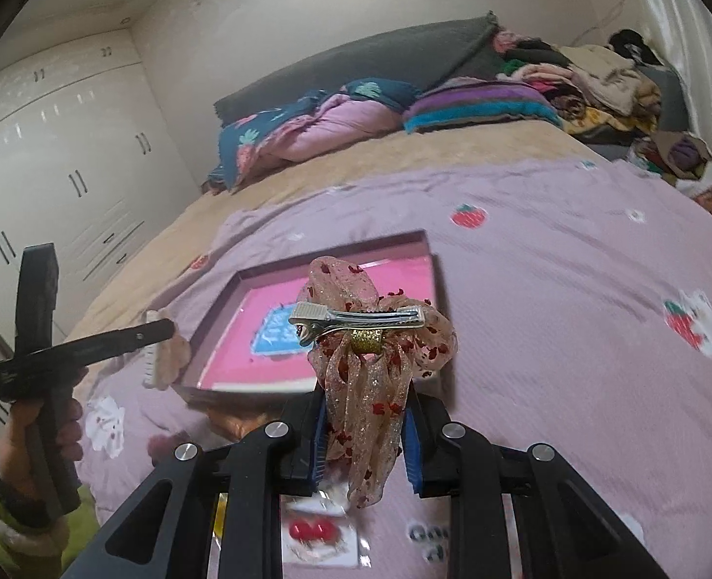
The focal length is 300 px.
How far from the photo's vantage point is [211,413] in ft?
0.91

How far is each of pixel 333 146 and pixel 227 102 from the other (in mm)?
1454

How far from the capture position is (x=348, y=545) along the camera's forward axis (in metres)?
0.15

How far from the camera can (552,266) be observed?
292mm

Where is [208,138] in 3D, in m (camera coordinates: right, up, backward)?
(-1.369, 1.404, -2.288)

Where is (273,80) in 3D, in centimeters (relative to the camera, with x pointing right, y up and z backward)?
(-62.0, 155.7, -177.7)

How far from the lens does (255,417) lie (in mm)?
270

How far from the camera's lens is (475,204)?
460mm

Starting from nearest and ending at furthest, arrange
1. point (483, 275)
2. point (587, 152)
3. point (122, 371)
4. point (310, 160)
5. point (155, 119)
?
point (483, 275), point (122, 371), point (587, 152), point (310, 160), point (155, 119)

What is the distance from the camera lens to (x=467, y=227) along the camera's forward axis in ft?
1.36

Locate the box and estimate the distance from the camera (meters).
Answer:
(435,281), 0.318 meters

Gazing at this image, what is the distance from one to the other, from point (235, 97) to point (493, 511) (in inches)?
103.24

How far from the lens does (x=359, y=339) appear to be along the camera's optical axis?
10.2 cm

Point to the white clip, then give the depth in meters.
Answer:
(152,359), 0.224 meters

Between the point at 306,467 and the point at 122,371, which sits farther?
the point at 122,371

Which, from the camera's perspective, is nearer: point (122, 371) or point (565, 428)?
point (565, 428)

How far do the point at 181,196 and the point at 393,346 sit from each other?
3.08 metres

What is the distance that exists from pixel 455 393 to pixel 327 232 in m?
0.39

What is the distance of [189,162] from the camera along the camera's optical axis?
2489 millimetres
